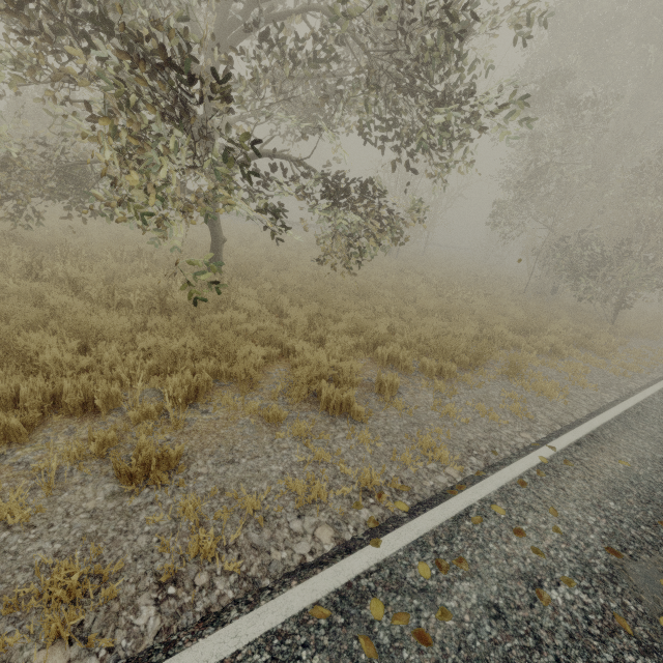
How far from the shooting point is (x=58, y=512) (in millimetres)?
2898

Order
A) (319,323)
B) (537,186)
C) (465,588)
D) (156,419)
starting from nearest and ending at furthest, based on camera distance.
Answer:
(465,588)
(156,419)
(319,323)
(537,186)

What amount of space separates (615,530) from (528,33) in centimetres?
716

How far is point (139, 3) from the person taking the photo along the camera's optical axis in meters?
4.60

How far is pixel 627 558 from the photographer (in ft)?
10.8

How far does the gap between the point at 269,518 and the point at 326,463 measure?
1.01 m

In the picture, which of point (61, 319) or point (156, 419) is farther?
point (61, 319)

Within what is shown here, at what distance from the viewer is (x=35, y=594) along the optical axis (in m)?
2.34

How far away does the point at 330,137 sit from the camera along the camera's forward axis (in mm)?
6164

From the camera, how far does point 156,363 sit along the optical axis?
16.8 ft

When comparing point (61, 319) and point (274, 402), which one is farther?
point (61, 319)

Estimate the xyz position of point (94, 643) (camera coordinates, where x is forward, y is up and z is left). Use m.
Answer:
(2.14, -2.01, 1.53)

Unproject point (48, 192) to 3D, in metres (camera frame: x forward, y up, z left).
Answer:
(8.64, 3.63, 7.39)

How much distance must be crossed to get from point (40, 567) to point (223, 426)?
6.74ft

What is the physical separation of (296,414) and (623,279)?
638 inches

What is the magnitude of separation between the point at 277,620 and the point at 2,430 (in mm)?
3319

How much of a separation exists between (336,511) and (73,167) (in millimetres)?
10208

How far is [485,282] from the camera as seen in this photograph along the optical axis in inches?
763

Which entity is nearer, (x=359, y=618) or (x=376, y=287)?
(x=359, y=618)

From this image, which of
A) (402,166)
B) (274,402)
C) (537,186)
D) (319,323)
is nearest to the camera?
(274,402)

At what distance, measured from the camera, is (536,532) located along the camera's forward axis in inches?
135

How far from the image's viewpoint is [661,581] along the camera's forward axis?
311 cm

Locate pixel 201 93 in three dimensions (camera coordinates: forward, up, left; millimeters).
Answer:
(3990, 2862, 1565)
